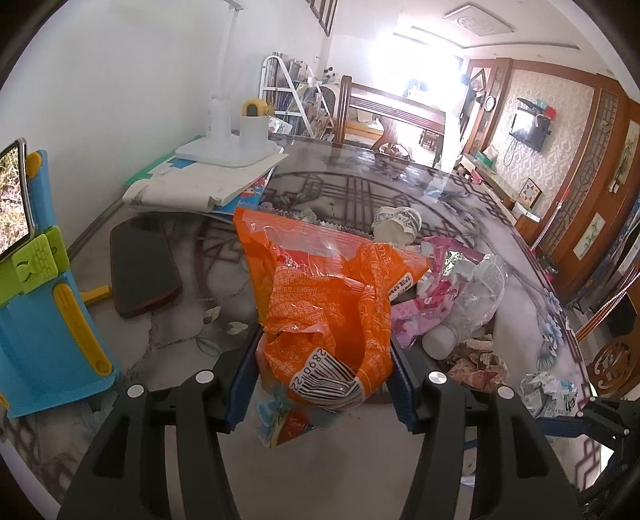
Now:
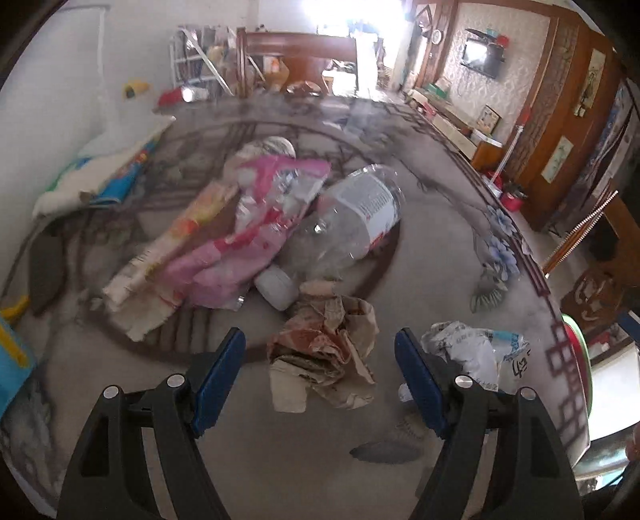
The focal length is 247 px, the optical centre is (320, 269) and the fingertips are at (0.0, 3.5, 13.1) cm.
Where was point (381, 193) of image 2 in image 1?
[501, 279]
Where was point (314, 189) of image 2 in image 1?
[473, 271]
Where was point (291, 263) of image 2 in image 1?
[452, 324]
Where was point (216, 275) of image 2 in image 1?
[412, 328]
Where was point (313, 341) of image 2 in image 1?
[491, 380]
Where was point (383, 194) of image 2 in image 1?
[501, 280]
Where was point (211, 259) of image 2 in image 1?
[411, 314]
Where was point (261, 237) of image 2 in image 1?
[443, 303]
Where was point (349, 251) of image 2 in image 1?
[482, 319]
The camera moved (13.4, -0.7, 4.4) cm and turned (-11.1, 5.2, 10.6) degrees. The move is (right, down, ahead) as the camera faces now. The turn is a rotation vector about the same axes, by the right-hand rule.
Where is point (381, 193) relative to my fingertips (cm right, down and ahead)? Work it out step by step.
Match in image 1: (501, 279)
Lens distortion: too large to triangulate
Estimated depth ≈ 20.5 cm
Right of the camera ≈ 5.4 cm
Down from the camera ≈ -6.7 cm
From the fingertips = (right, down, depth) - fingertips = (5.4, -6.7, 20.5) - (0.0, 3.5, 13.1) = (5.4, -10.2, 7.4) cm
Would closing now pinch that exact spot? no
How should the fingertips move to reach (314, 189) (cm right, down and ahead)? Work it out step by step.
Match in image 1: (473, 271)
Lens distortion: too large to triangulate
Estimated depth ≈ 18.0 cm
Right of the camera ≈ -0.4 cm
Down from the camera ≈ -6.1 cm
From the fingertips = (right, down, depth) - fingertips = (-0.4, -6.1, 18.0) - (0.0, 3.5, 13.1) = (-0.4, -9.6, 4.9) cm
Would closing now pinch that exact spot? no
